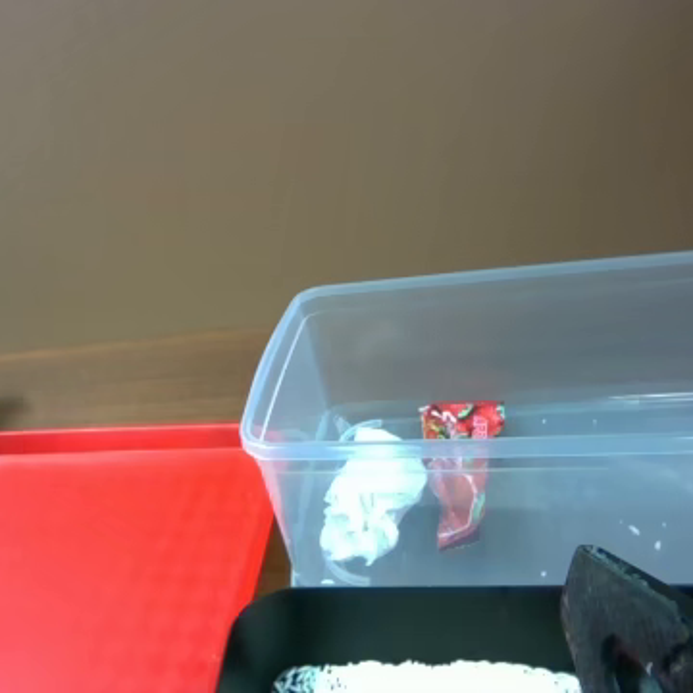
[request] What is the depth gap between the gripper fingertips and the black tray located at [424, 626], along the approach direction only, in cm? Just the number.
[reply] 12.3
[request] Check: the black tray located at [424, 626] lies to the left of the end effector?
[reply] no
